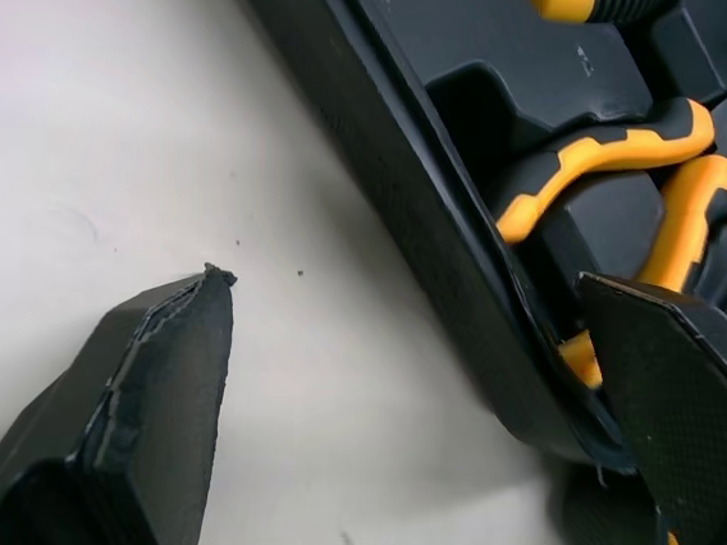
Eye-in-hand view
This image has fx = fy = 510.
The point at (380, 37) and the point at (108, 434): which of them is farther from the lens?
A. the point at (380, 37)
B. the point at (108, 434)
A.

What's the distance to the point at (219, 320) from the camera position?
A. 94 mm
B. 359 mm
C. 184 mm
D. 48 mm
A.

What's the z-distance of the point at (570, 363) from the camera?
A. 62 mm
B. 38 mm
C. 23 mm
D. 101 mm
D.

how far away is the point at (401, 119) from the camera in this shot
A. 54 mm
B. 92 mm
B.

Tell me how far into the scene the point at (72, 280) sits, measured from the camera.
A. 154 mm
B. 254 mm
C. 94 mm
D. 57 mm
C.

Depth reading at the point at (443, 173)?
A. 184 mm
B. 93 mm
B.

